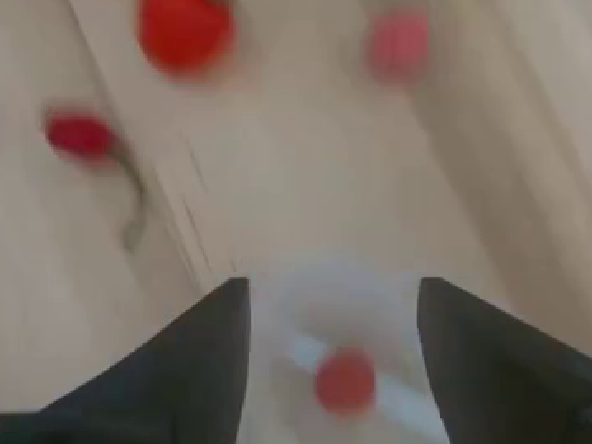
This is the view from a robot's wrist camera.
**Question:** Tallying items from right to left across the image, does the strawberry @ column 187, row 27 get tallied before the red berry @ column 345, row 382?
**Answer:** no

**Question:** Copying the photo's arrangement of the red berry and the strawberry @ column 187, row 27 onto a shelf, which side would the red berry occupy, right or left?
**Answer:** right

